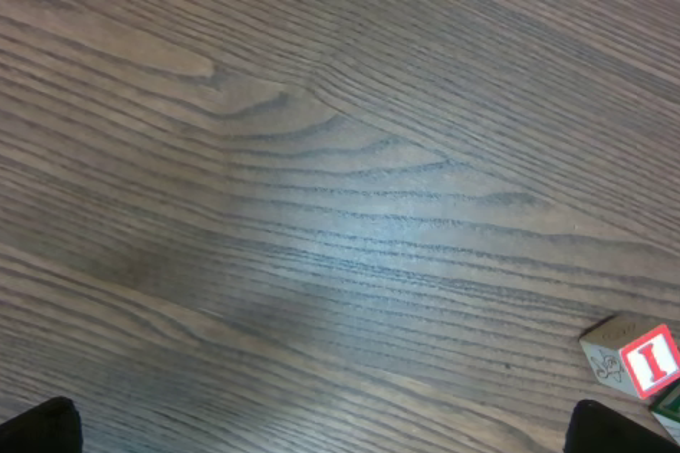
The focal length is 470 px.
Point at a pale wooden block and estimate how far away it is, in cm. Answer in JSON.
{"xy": [628, 345], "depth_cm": 23.5}
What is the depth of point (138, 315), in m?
0.235
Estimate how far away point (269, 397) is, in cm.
24.5
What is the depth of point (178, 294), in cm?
23.8
